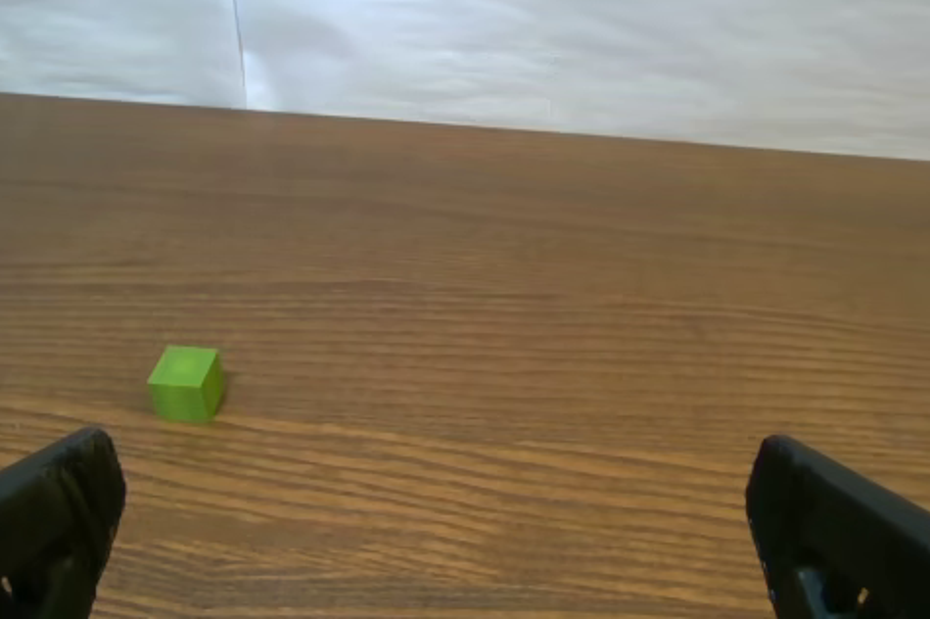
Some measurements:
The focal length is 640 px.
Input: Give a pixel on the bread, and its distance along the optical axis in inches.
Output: no bread in view
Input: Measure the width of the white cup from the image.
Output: not visible
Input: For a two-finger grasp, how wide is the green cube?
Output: 1.4 inches
